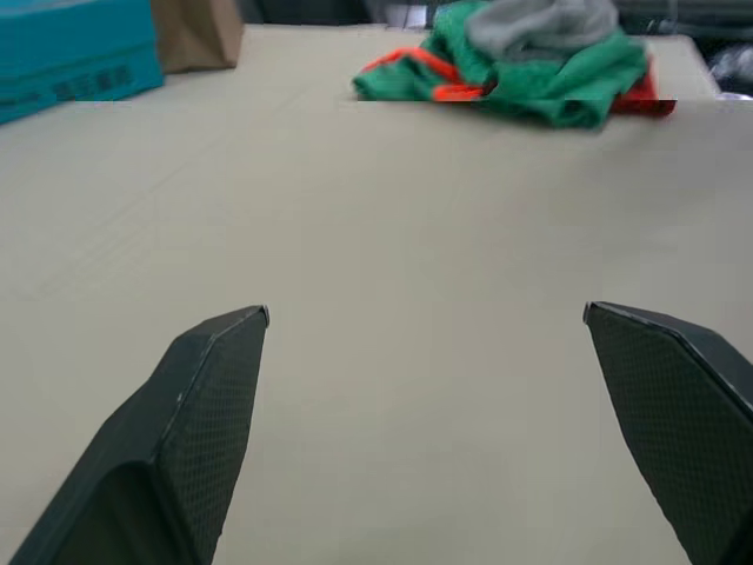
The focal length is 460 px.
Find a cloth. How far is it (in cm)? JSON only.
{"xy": [511, 30], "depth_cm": 39.2}
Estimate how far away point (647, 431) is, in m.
0.077
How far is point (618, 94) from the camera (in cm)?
38.2
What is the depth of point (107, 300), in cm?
23.3
